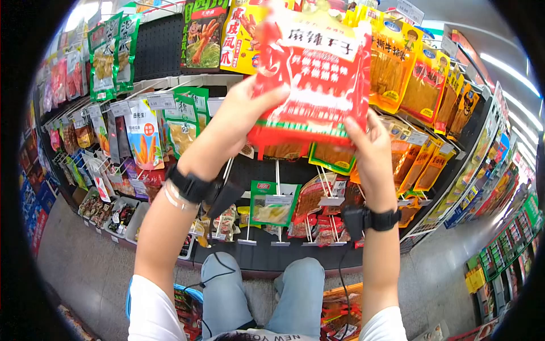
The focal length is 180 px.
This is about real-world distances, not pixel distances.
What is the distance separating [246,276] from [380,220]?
0.950 meters

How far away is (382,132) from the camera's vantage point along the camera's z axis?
0.228 metres

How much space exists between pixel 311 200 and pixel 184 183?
631 mm

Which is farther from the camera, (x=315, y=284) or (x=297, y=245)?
(x=297, y=245)

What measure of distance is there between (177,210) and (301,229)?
2.580 feet

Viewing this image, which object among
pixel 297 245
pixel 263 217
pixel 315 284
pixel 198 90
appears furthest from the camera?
pixel 297 245

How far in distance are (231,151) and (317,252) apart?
3.124ft

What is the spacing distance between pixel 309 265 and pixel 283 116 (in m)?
0.536

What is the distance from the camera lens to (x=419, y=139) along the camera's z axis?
0.395m

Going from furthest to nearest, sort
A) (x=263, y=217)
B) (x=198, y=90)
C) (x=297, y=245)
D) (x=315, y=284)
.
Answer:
(x=297, y=245) → (x=263, y=217) → (x=315, y=284) → (x=198, y=90)

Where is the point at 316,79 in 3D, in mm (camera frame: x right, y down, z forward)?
(43, -122, 210)

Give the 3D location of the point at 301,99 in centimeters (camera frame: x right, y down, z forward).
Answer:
(2.2, -9.2, 21.4)

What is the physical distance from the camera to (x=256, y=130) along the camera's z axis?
0.740ft

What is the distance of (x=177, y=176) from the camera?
0.612ft

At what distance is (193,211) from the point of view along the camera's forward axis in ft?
0.707

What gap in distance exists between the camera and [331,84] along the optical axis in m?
0.214

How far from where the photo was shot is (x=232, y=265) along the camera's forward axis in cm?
56.7

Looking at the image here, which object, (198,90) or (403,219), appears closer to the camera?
(198,90)

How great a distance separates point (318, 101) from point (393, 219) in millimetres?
211

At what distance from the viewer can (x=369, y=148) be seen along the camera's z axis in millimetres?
216

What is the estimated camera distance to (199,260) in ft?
2.673

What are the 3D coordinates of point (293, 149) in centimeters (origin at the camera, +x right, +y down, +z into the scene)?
(3.0, -7.3, 61.0)

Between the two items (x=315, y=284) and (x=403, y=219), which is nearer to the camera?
(x=315, y=284)
